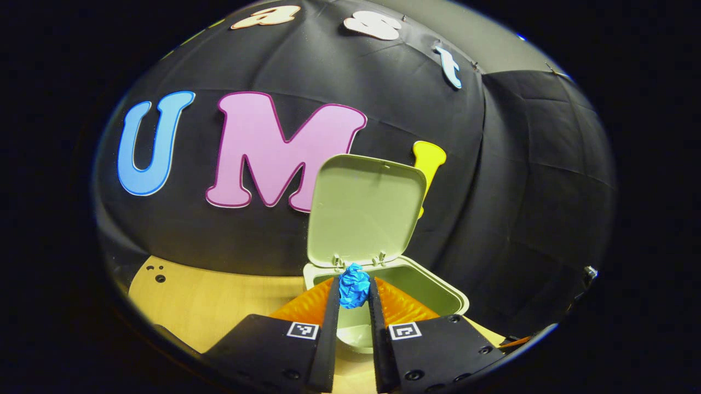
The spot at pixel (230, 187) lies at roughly 32.9cm from the camera.
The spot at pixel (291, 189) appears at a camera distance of 38.7cm.
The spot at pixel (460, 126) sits 49.4cm from the camera.
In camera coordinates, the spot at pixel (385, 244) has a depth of 28.2cm.
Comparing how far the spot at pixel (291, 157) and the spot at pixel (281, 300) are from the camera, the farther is the spot at pixel (281, 300).
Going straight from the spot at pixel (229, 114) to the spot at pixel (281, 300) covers 57.7cm.
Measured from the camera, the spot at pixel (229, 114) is 26.4cm away.
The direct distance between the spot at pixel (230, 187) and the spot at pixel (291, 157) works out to 16.2cm.
